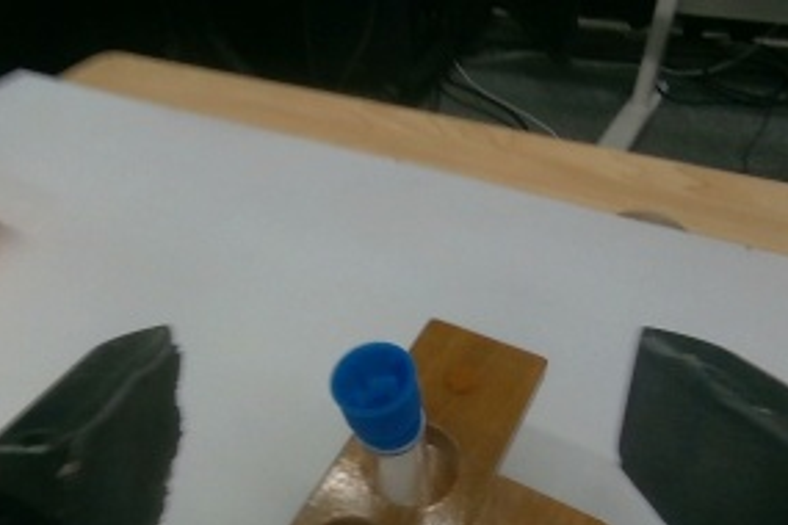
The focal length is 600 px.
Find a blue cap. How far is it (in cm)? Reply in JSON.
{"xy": [374, 377], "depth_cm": 11.4}
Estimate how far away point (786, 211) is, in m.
0.34
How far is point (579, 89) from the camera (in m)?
1.66
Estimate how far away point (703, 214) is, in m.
0.35
